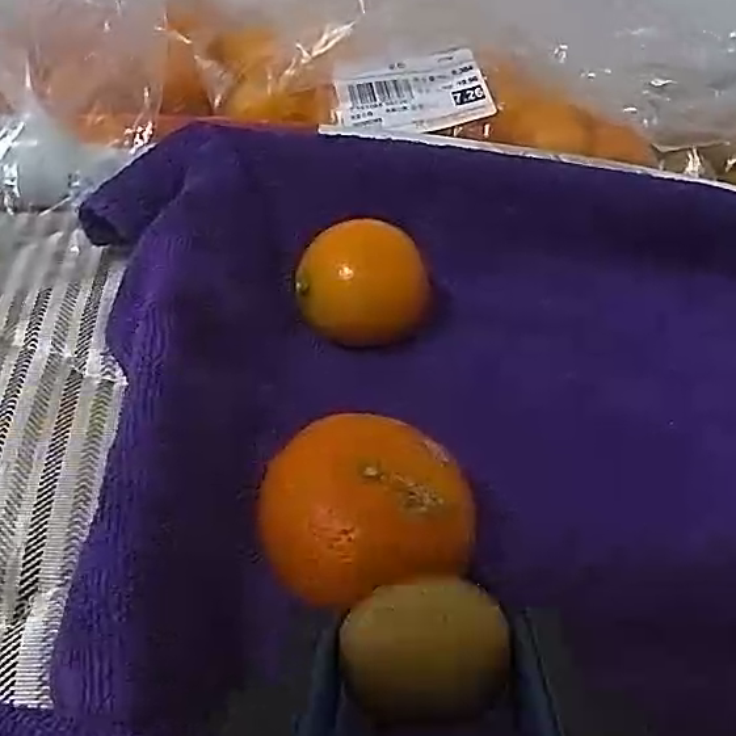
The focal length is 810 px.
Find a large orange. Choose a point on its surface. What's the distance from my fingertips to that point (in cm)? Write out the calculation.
Where the fingertips would meet: at (421, 634), depth: about 13.1 cm
Large orange: at (366, 507), depth: about 13.9 cm
Ahead = object depth - fingertip depth = 13.9 - 13.1 = 0.8 cm
Right of the fingertips: about -0.9 cm
Down from the fingertips: about -2.1 cm
Distance = sqrt(ahead^2 + right^2 + down^2) = sqrt(0.8^2 + (-0.9)^2 + (-2.1)^2) = 2.4 cm
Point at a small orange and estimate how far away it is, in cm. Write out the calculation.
Pixel: (358, 276)
Edge pixels: (294, 291), (427, 274)
Apparent size = sqrt((427 - 294)^2 + (291 - 274)^2) = 134 px
Physical size: about 3.4 cm
Depth = focal length * physical size / apparent size = 810 * 3.4 / 134 = 20.6 cm
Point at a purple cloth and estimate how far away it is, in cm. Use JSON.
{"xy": [686, 399], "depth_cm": 22.3}
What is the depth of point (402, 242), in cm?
20.4
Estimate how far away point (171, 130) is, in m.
0.239
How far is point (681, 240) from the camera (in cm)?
26.1
